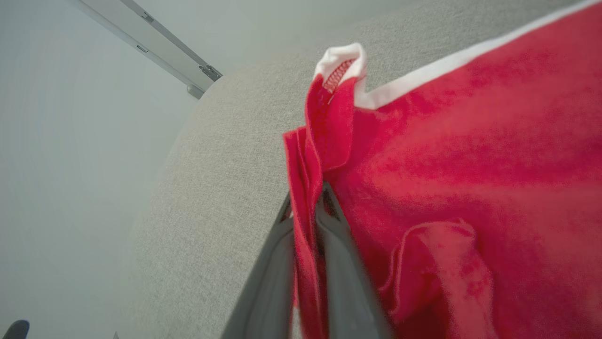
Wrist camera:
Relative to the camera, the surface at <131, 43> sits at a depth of 0.85 m.
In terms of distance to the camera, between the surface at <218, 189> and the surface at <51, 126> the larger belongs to the surface at <51, 126>.
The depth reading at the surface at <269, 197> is 0.22 m.
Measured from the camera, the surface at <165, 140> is 0.96 m away.
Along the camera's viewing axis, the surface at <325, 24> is 0.60 m out.
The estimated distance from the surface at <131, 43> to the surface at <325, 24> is 0.75 m.
